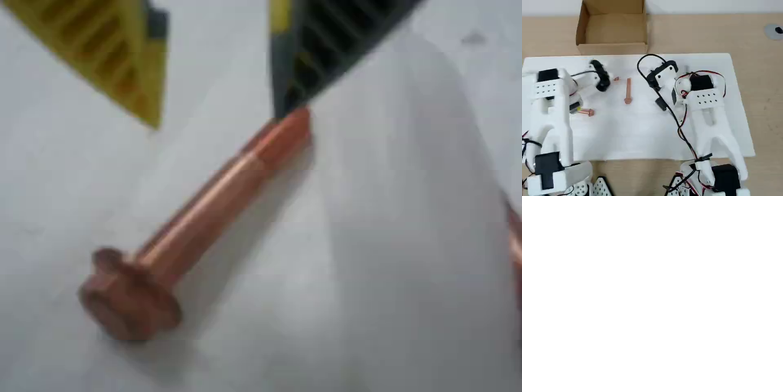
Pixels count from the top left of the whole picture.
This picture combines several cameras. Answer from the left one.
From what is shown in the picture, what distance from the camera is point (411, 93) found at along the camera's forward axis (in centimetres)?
14.3

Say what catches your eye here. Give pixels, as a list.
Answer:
- copper bolt (197, 225)
